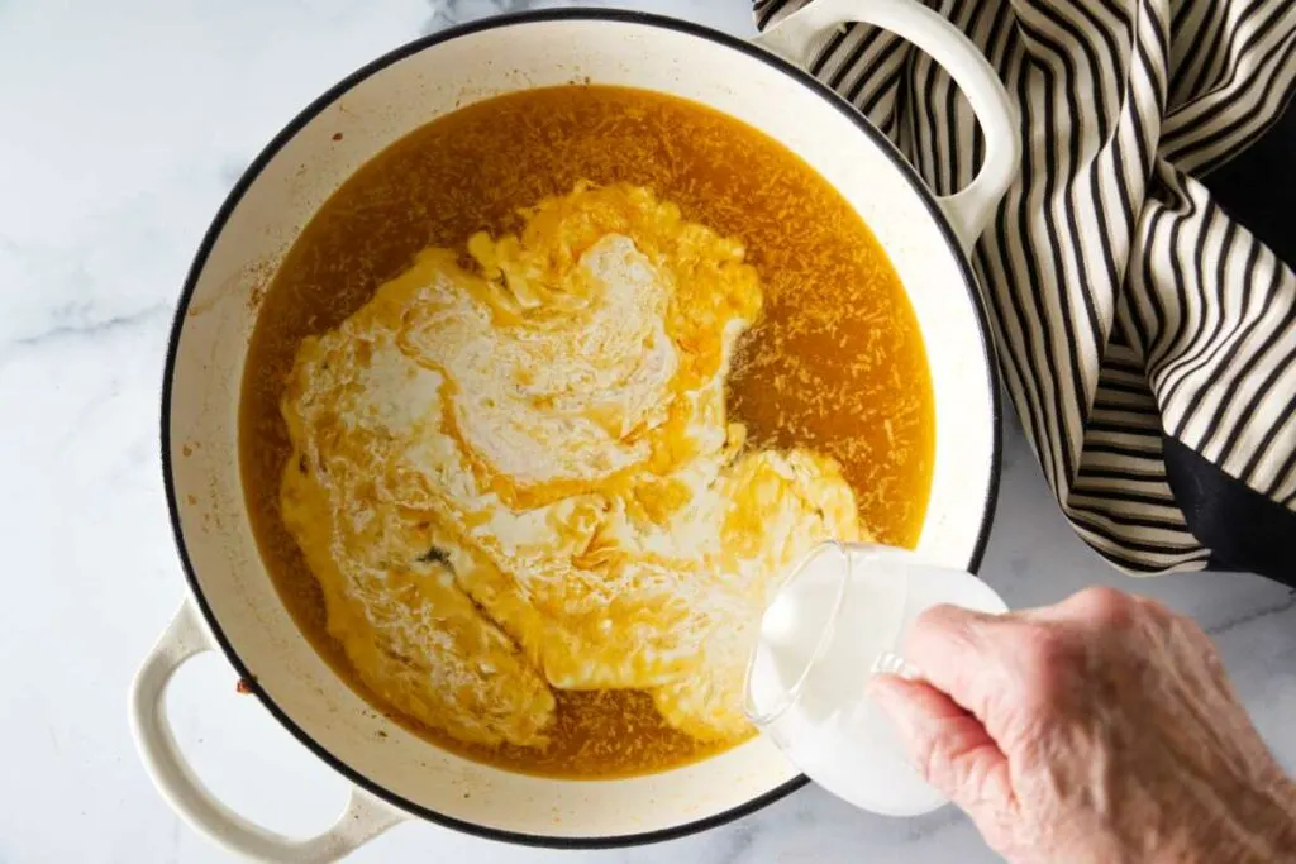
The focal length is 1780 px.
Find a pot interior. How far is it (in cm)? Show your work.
Pixel: (274, 233)
Opposite edges: (274, 706), (778, 65)
Size in pixels = sqrt((778 - 274)^2 + (706 - 65)^2) = 815 px
Actual size ≈ 27.5 cm
Distance = focal length * actual size / size in pixels = 1780 * 27.5 / 815 = 60.1 cm
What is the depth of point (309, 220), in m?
0.604
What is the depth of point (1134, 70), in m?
0.559
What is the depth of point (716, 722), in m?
0.606
